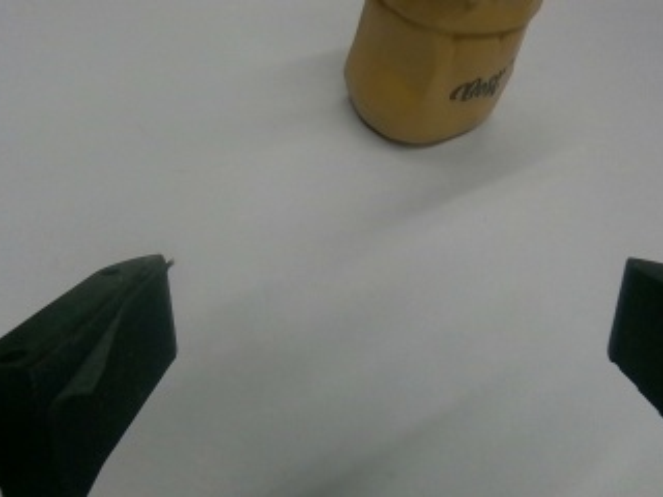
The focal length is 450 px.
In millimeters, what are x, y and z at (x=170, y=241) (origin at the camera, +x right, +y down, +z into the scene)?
(-64, -3, 181)

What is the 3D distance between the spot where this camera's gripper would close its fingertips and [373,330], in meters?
0.056

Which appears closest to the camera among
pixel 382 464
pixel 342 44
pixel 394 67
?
pixel 382 464

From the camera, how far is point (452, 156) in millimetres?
226

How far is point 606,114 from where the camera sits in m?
0.260

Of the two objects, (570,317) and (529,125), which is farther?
(529,125)

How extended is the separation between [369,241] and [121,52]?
184 millimetres

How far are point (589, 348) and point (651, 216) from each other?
0.092 metres

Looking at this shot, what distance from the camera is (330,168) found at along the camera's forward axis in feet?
0.700

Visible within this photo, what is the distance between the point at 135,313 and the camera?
7.7 cm

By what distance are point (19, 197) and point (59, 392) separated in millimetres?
163

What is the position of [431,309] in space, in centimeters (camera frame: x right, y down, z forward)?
(3.9, 2.4, 17.2)

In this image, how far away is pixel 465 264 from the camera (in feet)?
0.610

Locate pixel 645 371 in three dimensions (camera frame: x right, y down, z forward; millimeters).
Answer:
(58, 23, 81)

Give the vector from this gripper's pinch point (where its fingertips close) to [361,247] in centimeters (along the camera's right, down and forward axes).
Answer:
(-0.1, -0.8, 7.4)

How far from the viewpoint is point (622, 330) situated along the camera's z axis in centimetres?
8.7

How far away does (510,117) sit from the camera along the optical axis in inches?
9.87

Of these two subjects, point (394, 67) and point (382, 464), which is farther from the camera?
point (394, 67)

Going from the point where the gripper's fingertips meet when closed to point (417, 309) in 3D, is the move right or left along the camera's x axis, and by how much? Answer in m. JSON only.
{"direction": "right", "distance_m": 0.019}

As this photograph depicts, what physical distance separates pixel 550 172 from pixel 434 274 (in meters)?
0.096

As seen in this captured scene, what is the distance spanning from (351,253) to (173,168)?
9.0 cm

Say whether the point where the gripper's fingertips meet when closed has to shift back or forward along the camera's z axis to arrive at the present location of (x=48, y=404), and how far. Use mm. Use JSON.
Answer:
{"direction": "back", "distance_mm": 55}

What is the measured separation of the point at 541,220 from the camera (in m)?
0.205

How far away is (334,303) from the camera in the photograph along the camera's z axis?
0.170 m

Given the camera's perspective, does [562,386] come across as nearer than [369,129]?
Yes

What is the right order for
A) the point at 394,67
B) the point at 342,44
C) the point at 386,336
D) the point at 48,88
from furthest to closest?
the point at 342,44 > the point at 48,88 > the point at 394,67 > the point at 386,336

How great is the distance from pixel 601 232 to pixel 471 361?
9.9cm
